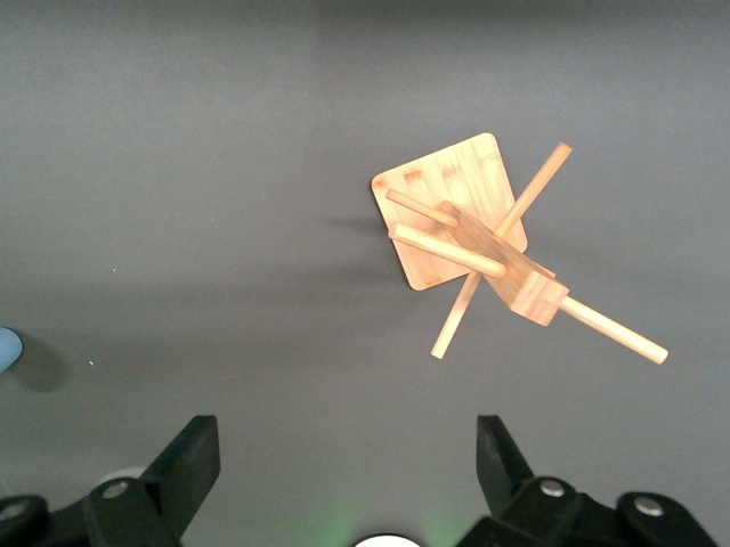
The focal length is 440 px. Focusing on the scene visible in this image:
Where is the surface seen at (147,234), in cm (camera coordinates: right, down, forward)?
(-29.5, -5.5, 58.8)

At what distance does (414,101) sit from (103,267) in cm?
47.0

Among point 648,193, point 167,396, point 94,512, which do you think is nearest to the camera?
point 94,512

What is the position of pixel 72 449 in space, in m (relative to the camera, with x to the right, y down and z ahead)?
(-0.458, 0.271, 0.677)

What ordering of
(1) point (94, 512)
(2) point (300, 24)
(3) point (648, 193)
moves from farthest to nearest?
1. (3) point (648, 193)
2. (2) point (300, 24)
3. (1) point (94, 512)

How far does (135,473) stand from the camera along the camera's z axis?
0.68m

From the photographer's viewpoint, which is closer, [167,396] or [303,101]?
[303,101]

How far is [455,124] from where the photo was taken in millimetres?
540

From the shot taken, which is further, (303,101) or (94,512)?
(303,101)

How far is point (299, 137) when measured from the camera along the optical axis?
0.55 metres

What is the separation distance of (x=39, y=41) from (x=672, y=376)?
93.7 centimetres

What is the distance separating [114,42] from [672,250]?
74.9 cm

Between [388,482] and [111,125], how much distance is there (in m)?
0.63

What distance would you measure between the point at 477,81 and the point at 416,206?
0.754 feet

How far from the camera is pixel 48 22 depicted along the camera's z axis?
1.725ft

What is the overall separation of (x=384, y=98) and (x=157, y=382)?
50.8 cm

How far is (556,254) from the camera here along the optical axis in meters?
0.58

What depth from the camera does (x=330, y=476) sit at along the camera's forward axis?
2.222 feet

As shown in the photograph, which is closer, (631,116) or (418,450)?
(631,116)

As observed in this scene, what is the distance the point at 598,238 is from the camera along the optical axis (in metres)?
0.57

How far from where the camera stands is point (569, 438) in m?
0.65

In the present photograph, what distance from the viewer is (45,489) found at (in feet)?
2.29

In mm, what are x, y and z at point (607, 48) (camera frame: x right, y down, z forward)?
(281, -267, 514)
